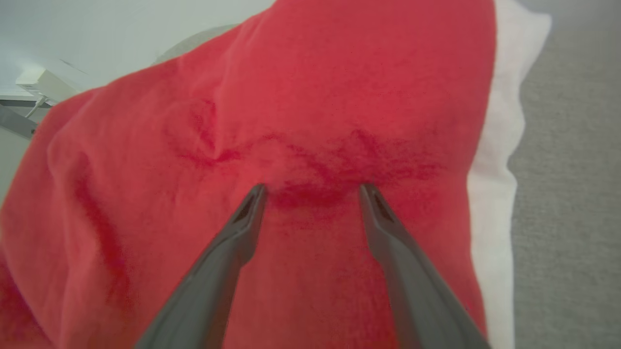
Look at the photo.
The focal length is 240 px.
### Tell me the distance from the viewpoint to pixel (158,39).
~0.344 m

### Tell me the distance from the viewpoint to pixel (522,230).
~0.095 m

### Tell me the distance from the viewpoint to pixel (86,39).
~0.363 m

### Tell me the distance from the viewpoint to pixel (544,172).
~0.107 m

### Tell me the distance from the viewpoint to pixel (550,96).
~0.127 m

